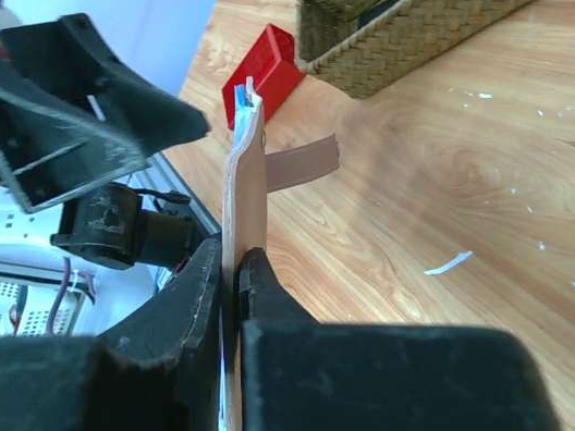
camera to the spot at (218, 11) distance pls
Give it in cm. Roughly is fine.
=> About 67 centimetres
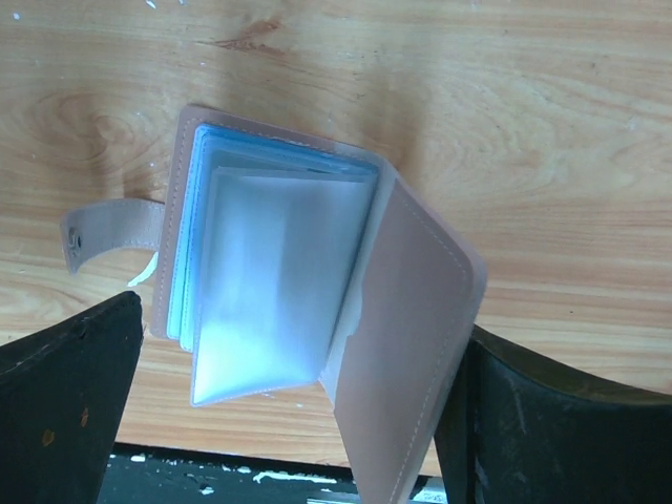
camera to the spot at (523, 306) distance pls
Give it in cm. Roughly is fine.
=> About 20 centimetres
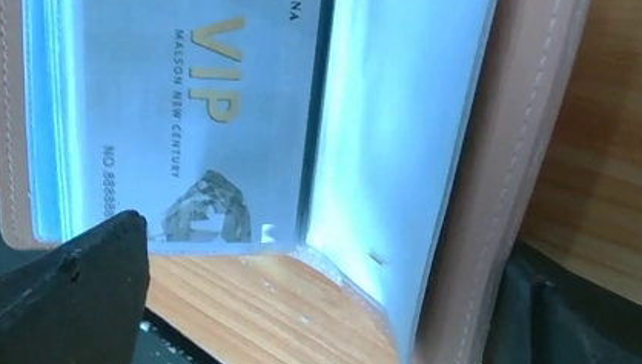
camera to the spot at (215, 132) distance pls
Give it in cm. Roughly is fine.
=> About 15 centimetres
